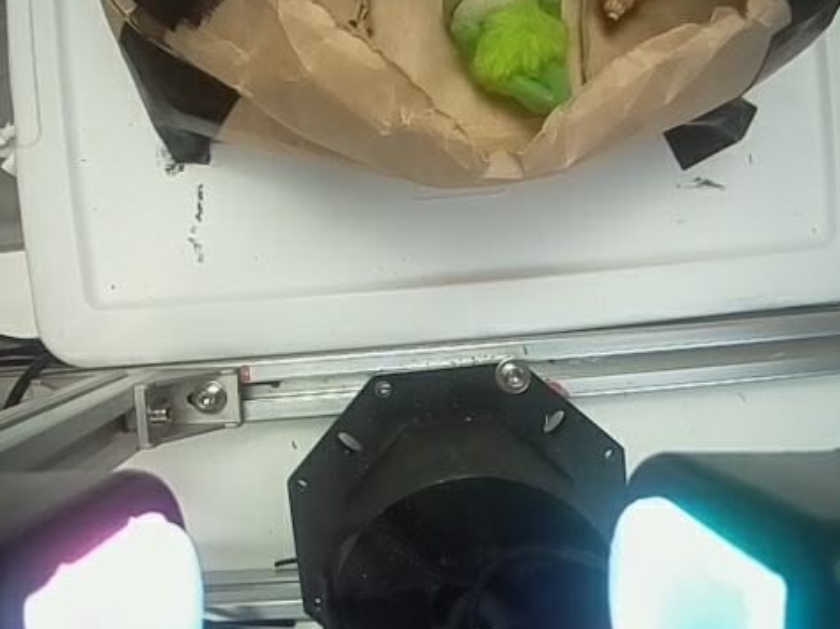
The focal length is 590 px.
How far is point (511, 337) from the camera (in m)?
0.265
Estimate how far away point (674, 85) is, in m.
0.154
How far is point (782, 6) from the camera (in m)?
0.144
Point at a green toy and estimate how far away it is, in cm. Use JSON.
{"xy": [511, 34], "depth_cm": 24.1}
